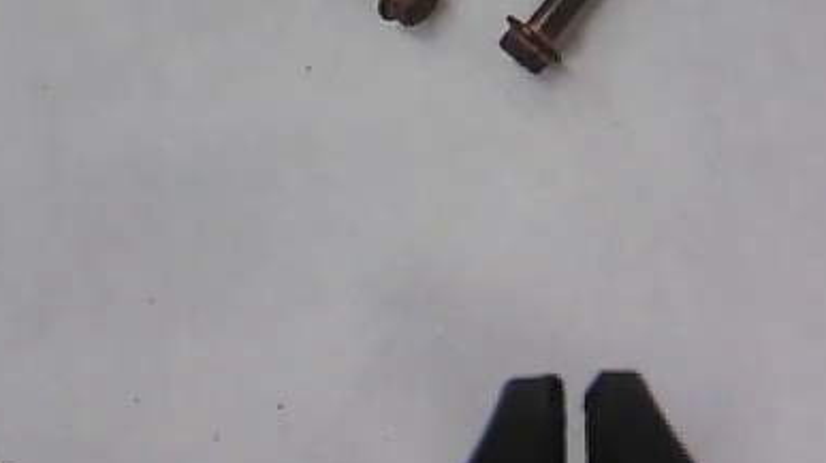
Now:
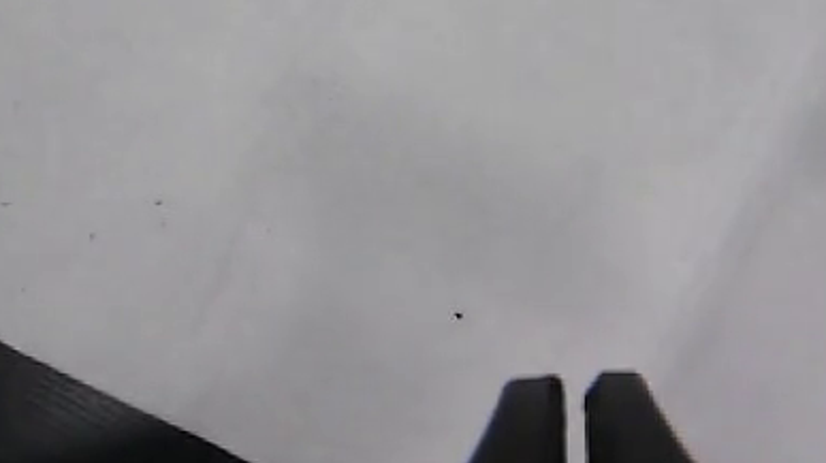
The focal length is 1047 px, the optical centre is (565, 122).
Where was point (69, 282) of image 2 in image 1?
out of view
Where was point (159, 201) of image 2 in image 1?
[282, 404]
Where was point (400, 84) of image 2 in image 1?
[521, 292]
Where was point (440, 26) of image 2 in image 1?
[563, 234]
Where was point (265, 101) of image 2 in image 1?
[388, 306]
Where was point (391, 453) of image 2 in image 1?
out of view
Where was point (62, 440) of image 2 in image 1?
out of view
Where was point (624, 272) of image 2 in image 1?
out of view
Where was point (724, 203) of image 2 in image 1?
out of view
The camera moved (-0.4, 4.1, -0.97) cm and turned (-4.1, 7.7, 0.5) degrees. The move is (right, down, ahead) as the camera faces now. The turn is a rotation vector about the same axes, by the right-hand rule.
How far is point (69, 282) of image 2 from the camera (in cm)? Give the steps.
Match in image 1: out of view, so can't triangulate
Depth: about 33.1 cm
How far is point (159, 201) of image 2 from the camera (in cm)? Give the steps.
Match in image 1: (282, 404)
Lens distortion: small
Corrected for the turn = (282, 404) rotated by (4.1, -7.7, -0.5) degrees = (133, 339)
Disparity in y = 339 - 201 = 138 px
Pixels from centre = 339 - 122 = 217 px
Depth = (focal length * move down - pixels from centre * move ahead) / disparity = (1047 * 4.1 - 217 * (-0.97)) / 138 = (4292.7 - (-210.49)) / 138 = 4503.19 / 138 = 32.6 cm
